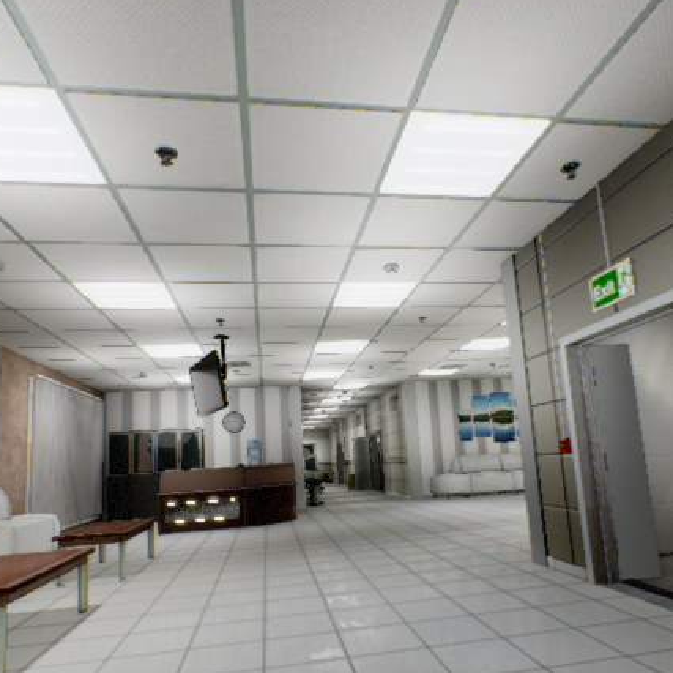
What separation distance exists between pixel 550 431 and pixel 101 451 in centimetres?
1087

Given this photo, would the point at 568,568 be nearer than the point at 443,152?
No

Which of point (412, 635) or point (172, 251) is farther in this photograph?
point (172, 251)

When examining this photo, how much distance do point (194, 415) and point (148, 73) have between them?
443 inches

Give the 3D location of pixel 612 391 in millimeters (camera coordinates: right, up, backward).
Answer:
(2527, -519, -4488)

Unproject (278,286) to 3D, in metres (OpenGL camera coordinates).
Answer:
(-0.68, 0.57, -6.16)

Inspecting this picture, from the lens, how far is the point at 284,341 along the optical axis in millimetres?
8831

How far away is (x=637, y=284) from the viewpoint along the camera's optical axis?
12.2ft

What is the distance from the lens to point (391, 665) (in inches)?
106

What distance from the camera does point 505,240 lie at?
17.1 feet

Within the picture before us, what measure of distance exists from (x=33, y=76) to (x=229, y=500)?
8155mm

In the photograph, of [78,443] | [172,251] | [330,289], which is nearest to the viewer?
[172,251]

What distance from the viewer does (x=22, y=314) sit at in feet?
22.0

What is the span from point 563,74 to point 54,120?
3.01 meters

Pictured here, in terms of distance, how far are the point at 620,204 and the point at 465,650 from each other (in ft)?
11.2

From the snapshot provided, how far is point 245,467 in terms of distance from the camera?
9841 mm

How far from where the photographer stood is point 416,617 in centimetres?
352

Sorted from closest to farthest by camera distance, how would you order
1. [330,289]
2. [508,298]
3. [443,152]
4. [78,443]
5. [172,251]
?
[443,152]
[172,251]
[508,298]
[330,289]
[78,443]

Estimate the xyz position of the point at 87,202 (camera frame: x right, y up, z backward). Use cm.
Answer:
(-194, 102, -415)

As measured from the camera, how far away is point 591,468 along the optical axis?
4.29 metres

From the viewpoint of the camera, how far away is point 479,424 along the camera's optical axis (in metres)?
14.2

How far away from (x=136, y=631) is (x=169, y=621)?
0.26 meters

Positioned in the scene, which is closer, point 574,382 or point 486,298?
point 574,382
